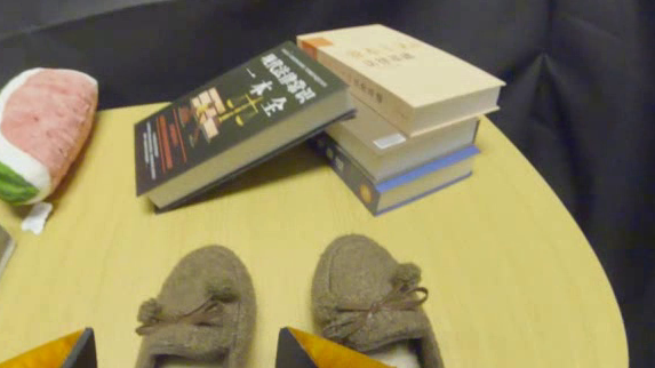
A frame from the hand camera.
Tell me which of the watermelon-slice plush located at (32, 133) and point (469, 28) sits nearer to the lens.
The watermelon-slice plush located at (32, 133)
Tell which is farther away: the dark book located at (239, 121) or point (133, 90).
Point (133, 90)
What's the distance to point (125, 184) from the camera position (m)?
0.424 meters
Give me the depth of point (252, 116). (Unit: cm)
39.2 centimeters
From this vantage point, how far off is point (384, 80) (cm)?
38.6 centimeters
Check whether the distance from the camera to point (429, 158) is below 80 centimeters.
Yes
